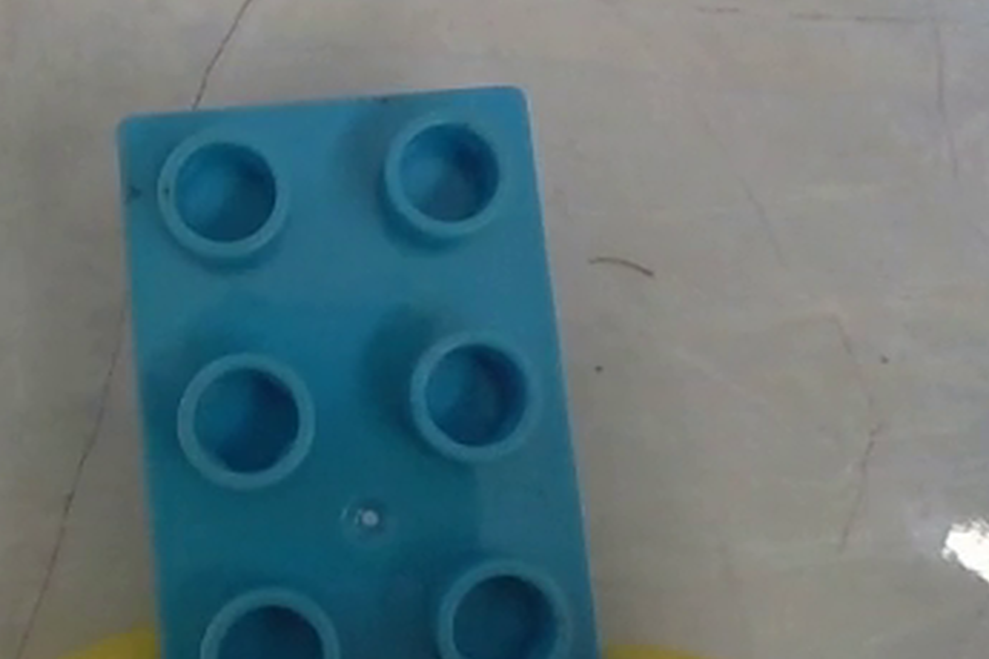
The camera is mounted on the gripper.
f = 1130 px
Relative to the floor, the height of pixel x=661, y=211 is 0.0 cm.
